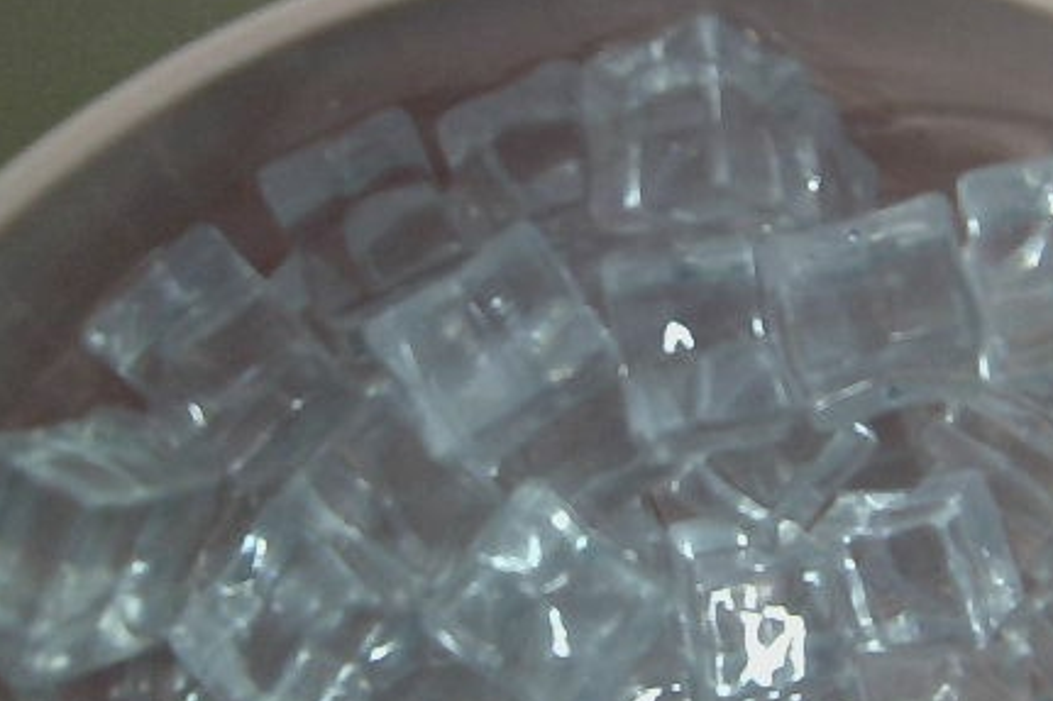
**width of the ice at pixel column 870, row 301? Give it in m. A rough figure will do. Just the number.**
0.02

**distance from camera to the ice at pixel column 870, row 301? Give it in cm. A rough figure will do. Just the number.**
14

